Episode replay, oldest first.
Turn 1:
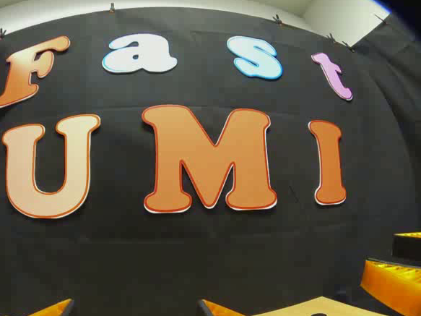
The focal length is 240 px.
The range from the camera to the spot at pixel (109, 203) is 0.475m.
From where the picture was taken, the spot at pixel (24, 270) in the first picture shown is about 0.362m away.
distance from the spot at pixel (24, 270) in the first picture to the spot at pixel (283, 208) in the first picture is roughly 0.717m
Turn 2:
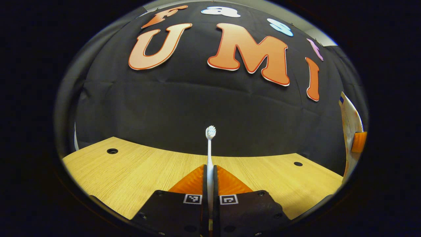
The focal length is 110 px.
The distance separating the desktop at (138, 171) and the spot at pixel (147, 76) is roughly 0.405m.
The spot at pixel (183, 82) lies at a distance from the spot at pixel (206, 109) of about 0.147m.
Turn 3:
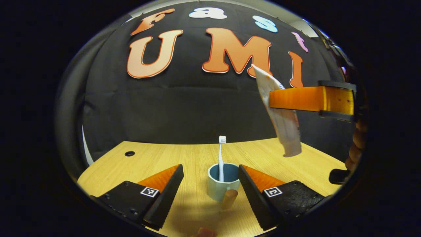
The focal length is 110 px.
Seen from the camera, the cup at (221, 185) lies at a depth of 0.174m.
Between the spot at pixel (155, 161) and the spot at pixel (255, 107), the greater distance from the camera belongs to the spot at pixel (255, 107).
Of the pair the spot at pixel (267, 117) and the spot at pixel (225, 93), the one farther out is the spot at pixel (267, 117).
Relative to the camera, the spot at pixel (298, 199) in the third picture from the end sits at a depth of 0.634m.
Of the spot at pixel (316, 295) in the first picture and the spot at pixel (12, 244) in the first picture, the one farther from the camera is the spot at pixel (316, 295) in the first picture.
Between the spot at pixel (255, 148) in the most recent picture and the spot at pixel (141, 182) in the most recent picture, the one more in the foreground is the spot at pixel (141, 182) in the most recent picture.
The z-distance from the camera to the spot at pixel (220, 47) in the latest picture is 0.376m.
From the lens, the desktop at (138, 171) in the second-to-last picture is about 0.246m away.
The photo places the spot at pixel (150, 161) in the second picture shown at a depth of 0.330m.
